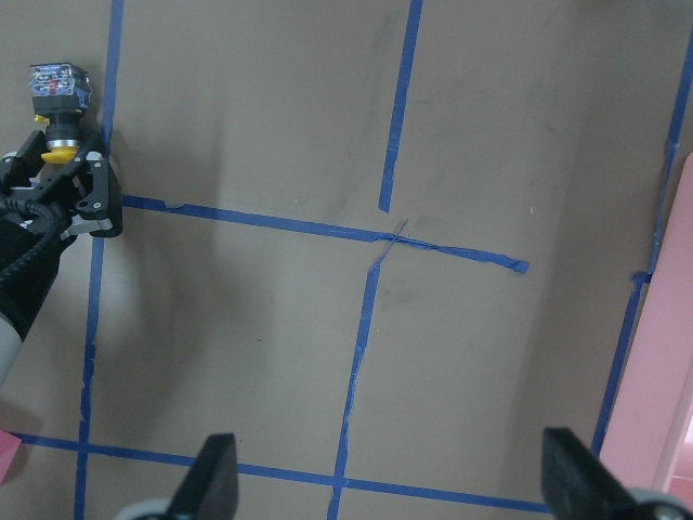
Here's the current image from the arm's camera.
So how far away from us is point [498, 413] in this picture?
Options: 0.467 m | 1.574 m | 0.858 m
0.467 m
dist point [309, 134] to point [498, 413]?
Options: 0.199 m | 0.306 m | 0.130 m
0.306 m
distance camera point [166, 224]
Options: 0.162 m | 0.438 m | 0.266 m
0.438 m
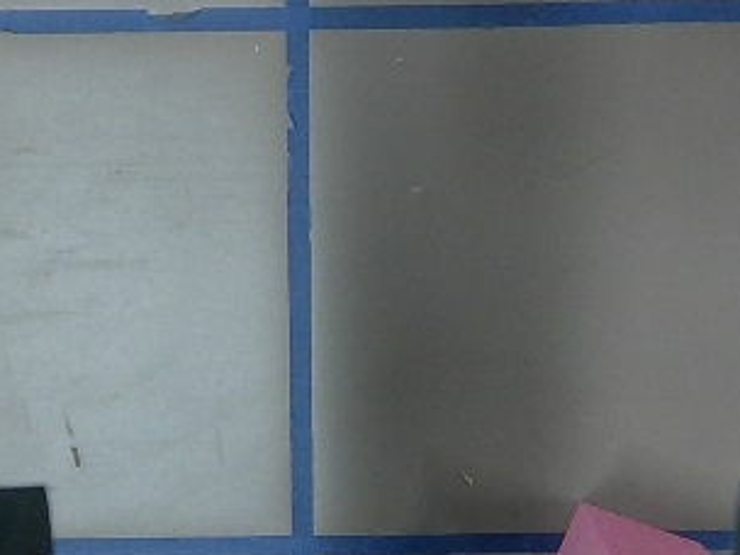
So how far away from us is point [578, 419] in this picture?
Options: 0.514 m | 0.260 m | 0.131 m | 1.017 m
0.514 m
dist point [132, 225] to point [45, 242]?
Options: 0.027 m | 0.039 m
0.039 m
distance camera point [132, 225]
Options: 0.837 m | 0.281 m | 1.444 m | 0.485 m
0.485 m
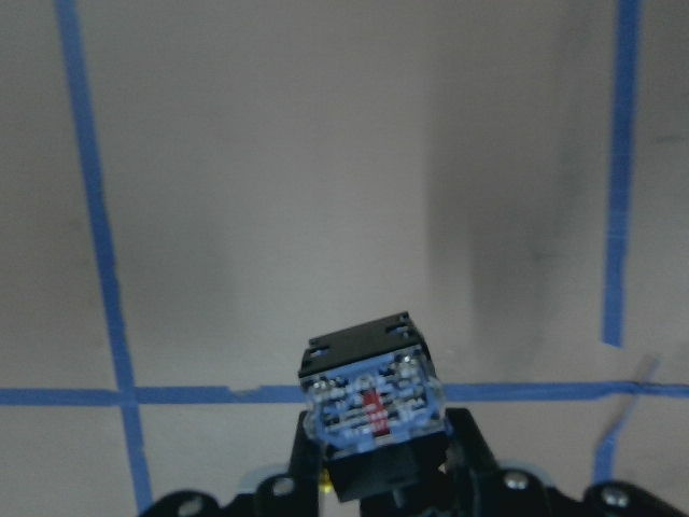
So how far away from us is point [264, 375] in this picture?
Options: 0.381 m | 0.168 m | 0.253 m
0.253 m
dist point [1, 424] to point [668, 439]?
Options: 0.348 m | 0.085 m | 0.172 m | 0.702 m
0.348 m
distance camera point [409, 254]
Options: 1.076 m | 0.504 m | 0.236 m | 2.300 m
0.236 m
